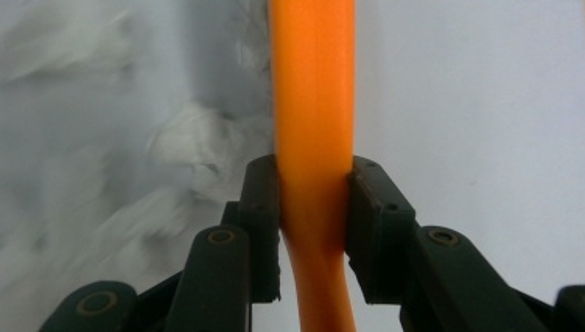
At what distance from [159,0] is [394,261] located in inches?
5.27

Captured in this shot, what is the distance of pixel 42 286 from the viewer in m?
0.13

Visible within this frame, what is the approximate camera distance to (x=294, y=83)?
0.288ft

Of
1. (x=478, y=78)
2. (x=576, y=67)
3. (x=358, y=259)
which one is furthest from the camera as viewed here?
(x=576, y=67)

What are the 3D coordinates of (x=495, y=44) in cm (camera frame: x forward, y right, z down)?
(19.4, 11.5, -6.9)

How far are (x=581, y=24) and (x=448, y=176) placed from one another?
5.17 inches

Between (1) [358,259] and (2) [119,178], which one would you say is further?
(2) [119,178]

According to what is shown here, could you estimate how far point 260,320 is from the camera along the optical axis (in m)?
0.16

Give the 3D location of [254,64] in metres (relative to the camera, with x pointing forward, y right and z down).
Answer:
(0.152, -0.017, -0.046)

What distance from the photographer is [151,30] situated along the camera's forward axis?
0.14 metres

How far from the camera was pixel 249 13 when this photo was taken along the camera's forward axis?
150 mm

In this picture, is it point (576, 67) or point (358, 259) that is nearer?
point (358, 259)

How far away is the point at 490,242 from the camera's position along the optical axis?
20.7 centimetres

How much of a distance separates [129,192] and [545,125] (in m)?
0.24

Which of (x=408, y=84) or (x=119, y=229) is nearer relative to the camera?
(x=119, y=229)

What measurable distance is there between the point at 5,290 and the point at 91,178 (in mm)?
54

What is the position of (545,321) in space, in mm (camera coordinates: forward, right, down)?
(62, 45, 28)

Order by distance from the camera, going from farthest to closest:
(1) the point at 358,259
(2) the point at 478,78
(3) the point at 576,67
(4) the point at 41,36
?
(3) the point at 576,67 → (2) the point at 478,78 → (4) the point at 41,36 → (1) the point at 358,259

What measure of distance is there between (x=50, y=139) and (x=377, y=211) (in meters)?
0.13

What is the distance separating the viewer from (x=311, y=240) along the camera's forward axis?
9.6cm

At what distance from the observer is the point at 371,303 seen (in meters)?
0.08

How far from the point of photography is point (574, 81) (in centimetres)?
21.7

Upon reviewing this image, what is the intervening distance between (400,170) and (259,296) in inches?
4.93
